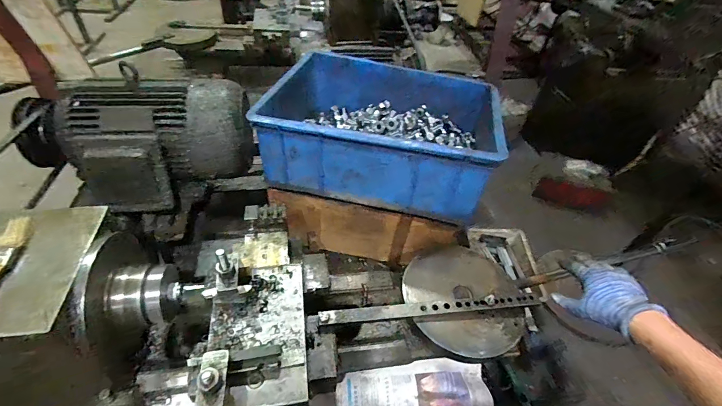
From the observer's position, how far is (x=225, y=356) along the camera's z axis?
36.3 cm

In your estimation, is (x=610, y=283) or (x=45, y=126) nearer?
(x=610, y=283)

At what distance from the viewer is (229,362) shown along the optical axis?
1.183 ft

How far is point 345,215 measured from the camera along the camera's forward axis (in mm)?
664

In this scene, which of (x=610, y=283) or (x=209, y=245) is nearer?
(x=610, y=283)

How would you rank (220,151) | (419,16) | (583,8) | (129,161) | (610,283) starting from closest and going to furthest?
(610,283) → (129,161) → (220,151) → (419,16) → (583,8)

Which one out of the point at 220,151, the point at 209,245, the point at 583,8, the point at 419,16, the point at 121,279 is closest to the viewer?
the point at 121,279

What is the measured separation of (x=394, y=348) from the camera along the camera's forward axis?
495 mm

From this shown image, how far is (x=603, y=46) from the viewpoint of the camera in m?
1.842

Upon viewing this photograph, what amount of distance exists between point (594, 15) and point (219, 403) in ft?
7.986

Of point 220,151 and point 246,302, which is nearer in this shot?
point 246,302

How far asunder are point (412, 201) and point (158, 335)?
1.431 ft

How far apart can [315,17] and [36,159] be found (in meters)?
0.892

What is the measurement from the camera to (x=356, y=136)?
52.3 cm

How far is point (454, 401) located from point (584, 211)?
2.010 metres

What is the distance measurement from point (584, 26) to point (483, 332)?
2196 millimetres

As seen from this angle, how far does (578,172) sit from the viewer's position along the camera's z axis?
79.22 inches

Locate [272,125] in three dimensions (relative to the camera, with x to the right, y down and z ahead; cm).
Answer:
(-13.8, -12.0, 54.1)

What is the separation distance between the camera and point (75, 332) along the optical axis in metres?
0.343

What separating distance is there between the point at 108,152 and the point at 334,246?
1.396 ft

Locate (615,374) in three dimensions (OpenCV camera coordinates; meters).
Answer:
(0.862, 0.582, 1.182)

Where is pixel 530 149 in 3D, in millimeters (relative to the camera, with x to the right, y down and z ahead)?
(1097, -347, 2260)

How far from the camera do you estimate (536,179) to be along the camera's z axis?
7.613 ft
